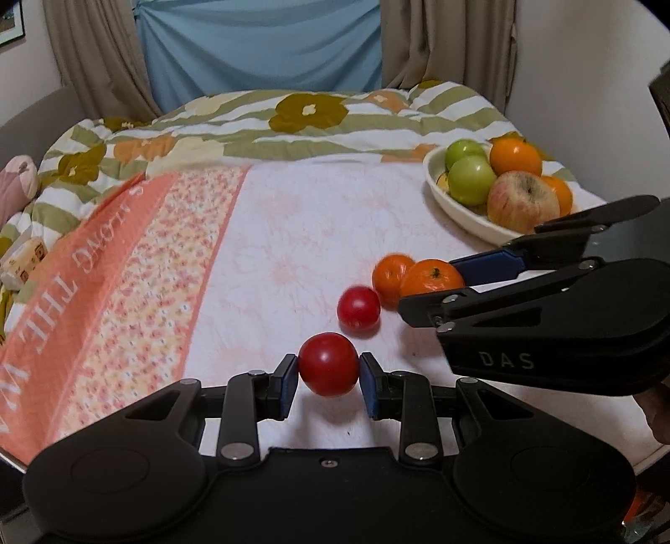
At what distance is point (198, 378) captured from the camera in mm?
200

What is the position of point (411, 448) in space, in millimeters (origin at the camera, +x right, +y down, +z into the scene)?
(19, 36, 62)

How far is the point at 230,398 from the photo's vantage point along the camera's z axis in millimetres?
87

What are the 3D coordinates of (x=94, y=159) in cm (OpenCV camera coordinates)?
(-78.7, -44.1, 75.4)

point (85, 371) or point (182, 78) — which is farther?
point (182, 78)

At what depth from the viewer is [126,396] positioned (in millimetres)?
186

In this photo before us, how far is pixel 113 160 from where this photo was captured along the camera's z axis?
2.554ft

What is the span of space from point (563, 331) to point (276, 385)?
0.095 m

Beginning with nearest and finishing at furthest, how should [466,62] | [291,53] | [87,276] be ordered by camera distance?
[87,276], [466,62], [291,53]

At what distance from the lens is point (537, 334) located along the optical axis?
7.0 cm

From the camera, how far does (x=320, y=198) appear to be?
0.327 meters

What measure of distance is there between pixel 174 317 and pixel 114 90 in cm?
155.4

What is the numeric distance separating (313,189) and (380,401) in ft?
0.927

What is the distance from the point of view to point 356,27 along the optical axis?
1063 mm

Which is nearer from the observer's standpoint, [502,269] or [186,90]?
[502,269]

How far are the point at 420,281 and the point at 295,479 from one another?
13.6cm

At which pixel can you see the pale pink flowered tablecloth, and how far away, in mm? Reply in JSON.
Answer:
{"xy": [293, 234], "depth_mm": 290}

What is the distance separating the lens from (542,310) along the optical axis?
3.02 inches
